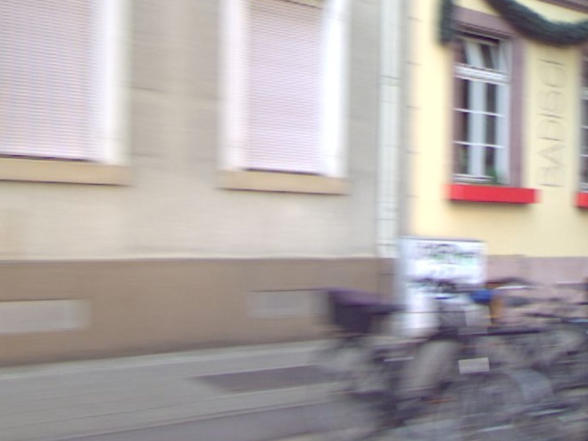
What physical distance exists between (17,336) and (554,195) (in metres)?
7.13

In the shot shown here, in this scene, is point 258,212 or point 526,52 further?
point 526,52

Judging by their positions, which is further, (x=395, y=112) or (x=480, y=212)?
(x=480, y=212)

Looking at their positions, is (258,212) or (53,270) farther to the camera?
(258,212)

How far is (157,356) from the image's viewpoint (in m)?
8.15

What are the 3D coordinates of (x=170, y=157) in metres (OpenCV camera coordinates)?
(-1.15, -0.57, 8.63)

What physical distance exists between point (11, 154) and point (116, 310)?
1587 millimetres

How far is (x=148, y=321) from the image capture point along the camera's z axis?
333 inches

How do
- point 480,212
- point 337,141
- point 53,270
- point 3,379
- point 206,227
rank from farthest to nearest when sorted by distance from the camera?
point 480,212, point 337,141, point 206,227, point 53,270, point 3,379

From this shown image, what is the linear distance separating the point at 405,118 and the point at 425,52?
2.75ft

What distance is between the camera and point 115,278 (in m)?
8.29

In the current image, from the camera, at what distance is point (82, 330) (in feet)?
26.5

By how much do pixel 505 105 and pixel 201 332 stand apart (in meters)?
5.16

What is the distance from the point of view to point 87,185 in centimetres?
821

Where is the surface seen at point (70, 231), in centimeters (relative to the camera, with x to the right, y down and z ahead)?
(-195, 10, 812)

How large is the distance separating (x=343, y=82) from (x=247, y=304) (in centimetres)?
257

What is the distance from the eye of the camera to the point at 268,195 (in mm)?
9246

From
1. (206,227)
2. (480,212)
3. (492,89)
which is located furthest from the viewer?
(492,89)

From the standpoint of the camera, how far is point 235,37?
901cm

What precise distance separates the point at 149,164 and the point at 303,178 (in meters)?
1.71

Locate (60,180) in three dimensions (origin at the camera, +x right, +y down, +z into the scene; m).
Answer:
(-2.01, -0.33, 8.04)

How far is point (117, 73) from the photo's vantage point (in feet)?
27.5

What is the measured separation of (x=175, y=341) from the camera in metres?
8.60
